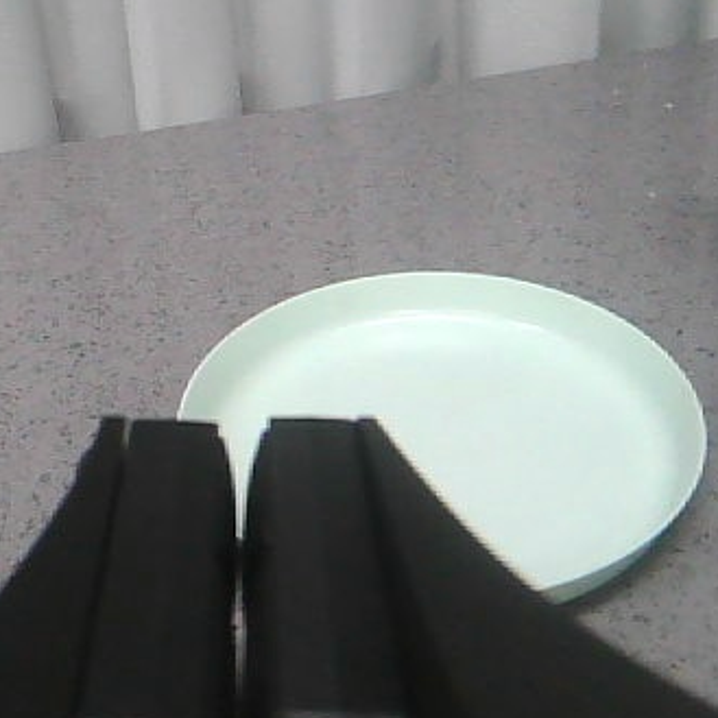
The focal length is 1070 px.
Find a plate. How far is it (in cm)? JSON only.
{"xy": [544, 417], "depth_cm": 40.3}
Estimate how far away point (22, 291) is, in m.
0.540
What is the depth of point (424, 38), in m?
0.757
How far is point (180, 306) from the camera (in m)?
0.511
